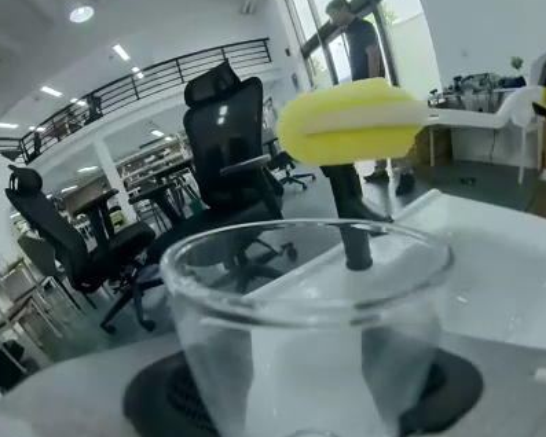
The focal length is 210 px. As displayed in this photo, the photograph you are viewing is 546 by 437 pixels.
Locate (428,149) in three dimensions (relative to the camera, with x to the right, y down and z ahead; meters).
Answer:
(1.672, -0.771, 1.812)

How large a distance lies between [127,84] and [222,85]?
211.68 inches

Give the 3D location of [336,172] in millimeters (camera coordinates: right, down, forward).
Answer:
(78, -58, 245)

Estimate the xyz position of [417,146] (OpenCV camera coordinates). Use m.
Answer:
(1.499, -0.773, 1.790)

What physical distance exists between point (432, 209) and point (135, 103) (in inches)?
232.11

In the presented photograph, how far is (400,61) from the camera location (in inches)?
87.24

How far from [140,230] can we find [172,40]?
5.560m

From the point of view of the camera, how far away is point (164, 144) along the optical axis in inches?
194.60

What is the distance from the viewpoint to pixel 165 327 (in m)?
0.998

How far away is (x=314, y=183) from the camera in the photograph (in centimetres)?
254.9

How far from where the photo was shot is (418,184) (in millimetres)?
1608

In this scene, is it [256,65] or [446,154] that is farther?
[256,65]

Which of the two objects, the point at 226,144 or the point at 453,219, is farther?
the point at 226,144

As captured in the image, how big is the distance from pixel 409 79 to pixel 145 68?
563.2 cm

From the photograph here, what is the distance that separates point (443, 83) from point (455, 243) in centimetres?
264.7

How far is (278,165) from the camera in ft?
7.931

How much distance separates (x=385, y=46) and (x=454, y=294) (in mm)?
3633

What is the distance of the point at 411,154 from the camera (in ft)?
6.132

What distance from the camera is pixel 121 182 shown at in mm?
4672

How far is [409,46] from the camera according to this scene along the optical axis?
77.34 inches

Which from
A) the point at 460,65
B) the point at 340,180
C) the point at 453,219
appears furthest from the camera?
the point at 460,65

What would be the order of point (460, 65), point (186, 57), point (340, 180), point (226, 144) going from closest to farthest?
point (340, 180) < point (226, 144) < point (460, 65) < point (186, 57)
